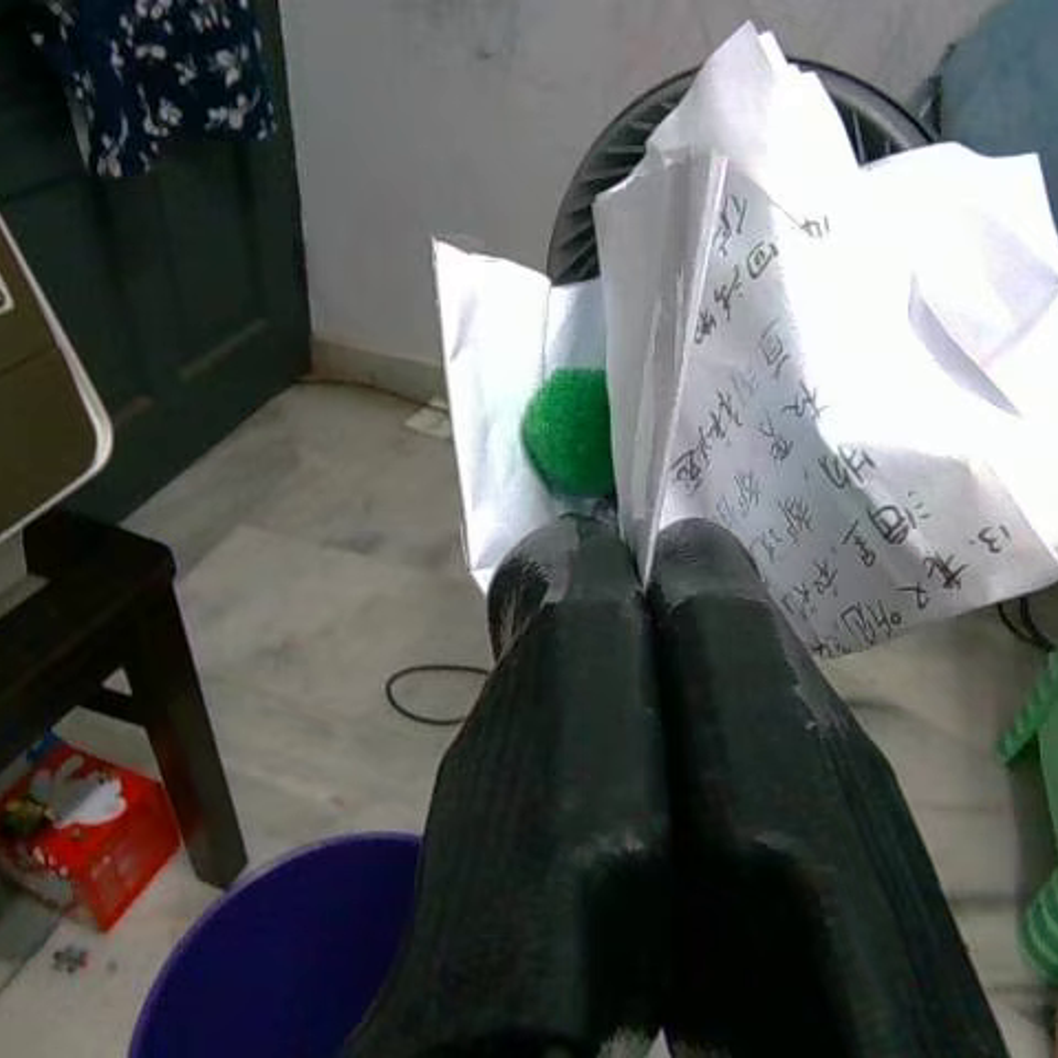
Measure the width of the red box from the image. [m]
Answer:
0.162 m
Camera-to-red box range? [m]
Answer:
0.877 m
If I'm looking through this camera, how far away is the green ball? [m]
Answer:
0.118 m
